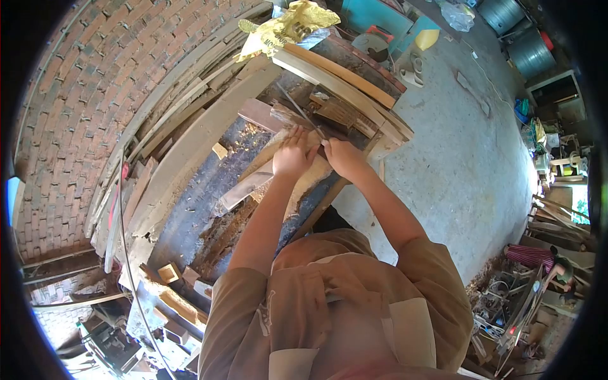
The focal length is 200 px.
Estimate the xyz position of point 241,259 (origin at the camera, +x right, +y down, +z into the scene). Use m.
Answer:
(-0.105, 0.112, 0.290)

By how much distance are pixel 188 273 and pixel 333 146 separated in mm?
667

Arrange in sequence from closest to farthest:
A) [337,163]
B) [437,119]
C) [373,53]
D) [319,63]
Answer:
[337,163] → [319,63] → [373,53] → [437,119]

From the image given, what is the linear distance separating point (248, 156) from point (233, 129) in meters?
0.114

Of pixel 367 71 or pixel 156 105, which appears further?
pixel 156 105

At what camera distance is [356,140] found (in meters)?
0.628

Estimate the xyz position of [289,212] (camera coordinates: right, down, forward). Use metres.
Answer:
(-0.039, 0.052, 0.456)

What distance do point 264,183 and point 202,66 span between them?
44.83 inches

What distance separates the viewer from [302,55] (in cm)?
58.1

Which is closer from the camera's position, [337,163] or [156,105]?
[337,163]

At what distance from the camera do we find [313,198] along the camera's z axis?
2.006 feet

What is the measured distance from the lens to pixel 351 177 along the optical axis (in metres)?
0.382

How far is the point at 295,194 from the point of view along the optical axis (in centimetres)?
46.2

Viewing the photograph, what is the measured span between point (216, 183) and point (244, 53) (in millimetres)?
917

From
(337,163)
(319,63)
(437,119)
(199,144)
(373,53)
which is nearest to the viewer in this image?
(337,163)

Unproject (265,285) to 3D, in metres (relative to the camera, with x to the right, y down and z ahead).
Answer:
(-0.065, 0.150, 0.278)

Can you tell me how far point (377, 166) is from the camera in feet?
4.336

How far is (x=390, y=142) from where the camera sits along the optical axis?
2.562 feet

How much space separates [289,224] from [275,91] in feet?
1.478

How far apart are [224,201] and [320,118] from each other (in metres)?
0.391

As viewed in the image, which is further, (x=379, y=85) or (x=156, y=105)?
(x=156, y=105)

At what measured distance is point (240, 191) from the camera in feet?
1.474

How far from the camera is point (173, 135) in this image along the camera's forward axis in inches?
38.53
